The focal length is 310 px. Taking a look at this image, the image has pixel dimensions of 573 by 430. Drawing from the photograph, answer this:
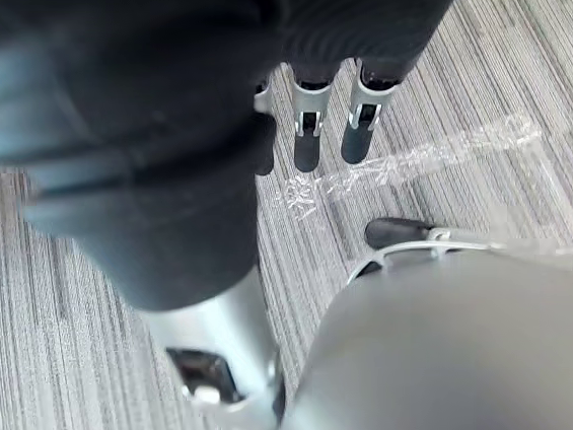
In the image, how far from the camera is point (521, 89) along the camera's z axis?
0.593 meters

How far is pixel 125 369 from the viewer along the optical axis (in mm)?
622

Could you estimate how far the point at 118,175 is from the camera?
4.0 cm

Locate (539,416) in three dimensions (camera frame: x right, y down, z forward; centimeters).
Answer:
(9.6, 7.7, 11.6)

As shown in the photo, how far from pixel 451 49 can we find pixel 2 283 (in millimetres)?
1124

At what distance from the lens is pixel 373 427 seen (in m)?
0.121

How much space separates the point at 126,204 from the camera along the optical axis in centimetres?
4.1

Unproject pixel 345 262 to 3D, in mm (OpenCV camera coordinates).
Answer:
(112, 91, 595)

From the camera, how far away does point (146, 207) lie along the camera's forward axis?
0.042 meters

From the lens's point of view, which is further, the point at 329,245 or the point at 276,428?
the point at 329,245

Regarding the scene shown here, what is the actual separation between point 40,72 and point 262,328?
5.1 cm

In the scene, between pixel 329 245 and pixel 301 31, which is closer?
pixel 301 31

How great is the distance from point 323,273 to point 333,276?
0.79 inches

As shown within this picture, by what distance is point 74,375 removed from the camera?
0.638 metres

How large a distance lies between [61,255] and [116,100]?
839mm

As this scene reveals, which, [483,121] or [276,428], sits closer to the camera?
[276,428]

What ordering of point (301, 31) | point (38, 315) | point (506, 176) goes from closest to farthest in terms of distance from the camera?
point (301, 31) < point (506, 176) < point (38, 315)

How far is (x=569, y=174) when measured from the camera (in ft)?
1.830

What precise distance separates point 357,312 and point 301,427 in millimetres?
62

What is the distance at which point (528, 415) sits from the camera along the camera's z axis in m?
0.118

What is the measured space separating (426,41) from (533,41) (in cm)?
73.3

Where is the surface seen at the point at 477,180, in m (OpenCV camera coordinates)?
(0.341, -0.062, 0.578)

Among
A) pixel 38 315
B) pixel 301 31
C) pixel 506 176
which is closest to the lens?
pixel 301 31
